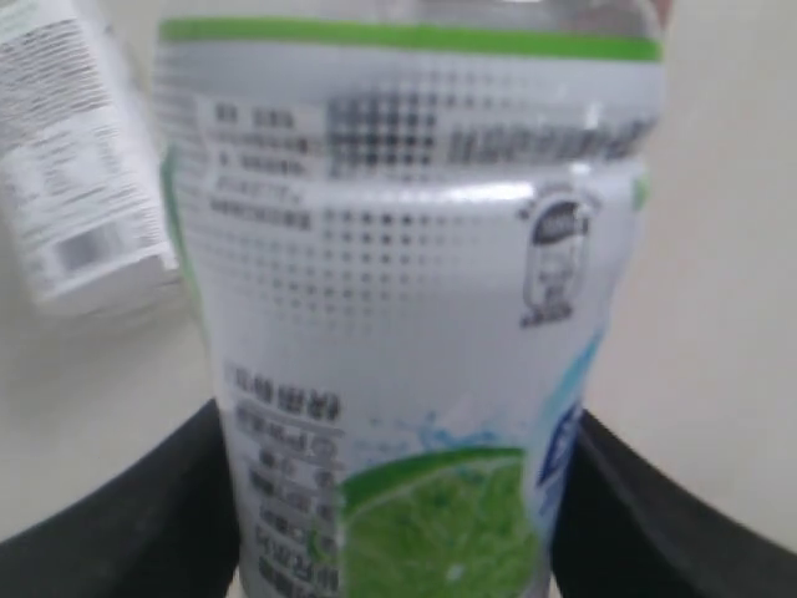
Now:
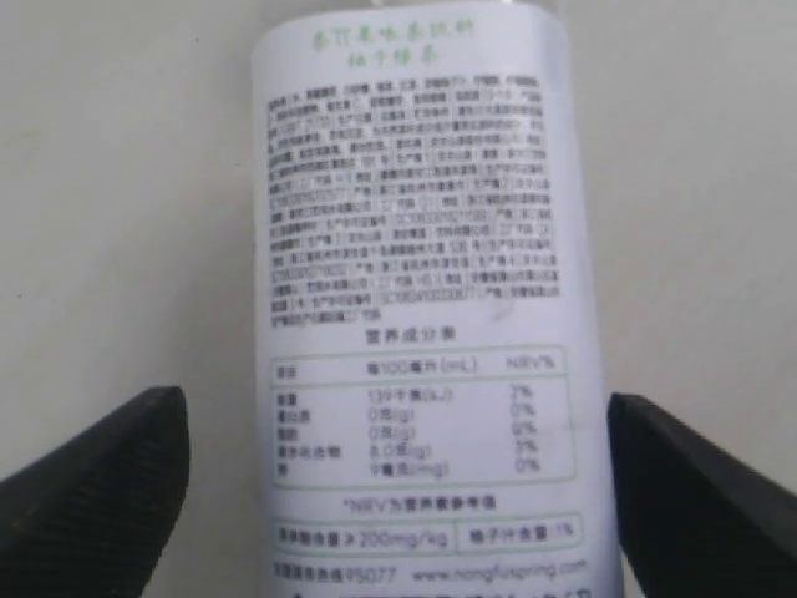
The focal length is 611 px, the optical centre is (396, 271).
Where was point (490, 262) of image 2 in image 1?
[67, 99]
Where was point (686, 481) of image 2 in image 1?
on the gripper
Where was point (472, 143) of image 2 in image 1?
[52, 54]
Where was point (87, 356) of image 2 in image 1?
out of view
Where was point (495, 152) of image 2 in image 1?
[63, 54]
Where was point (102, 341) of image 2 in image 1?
out of view
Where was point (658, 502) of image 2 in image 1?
on the gripper
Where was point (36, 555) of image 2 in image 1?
on the gripper
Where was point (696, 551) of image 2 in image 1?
on the gripper
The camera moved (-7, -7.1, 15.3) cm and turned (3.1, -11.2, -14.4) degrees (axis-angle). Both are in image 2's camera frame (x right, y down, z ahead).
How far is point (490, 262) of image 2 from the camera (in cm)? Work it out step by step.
In image 1: (67, 99)
Lens distortion: small
With the camera's turn undone = (67, 99) rotated by (-3.1, 11.2, 14.4) degrees = (254, 90)
Parallax in x = 254 - 490 = -236 px
Pixels from centre = 254 - 396 = -142 px
Depth = (focal length × move right - pixels from centre × move ahead) / parallax = (611 × (-7) - (-142) × 15.3) / (-236) = (-4277 - (-2172.6)) / (-236) = -2104.4 / (-236) = 8.9 cm
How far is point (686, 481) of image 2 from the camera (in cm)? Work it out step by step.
In image 1: it moves with the camera, so can't triangulate
Depth by eye ≈ 9.0 cm
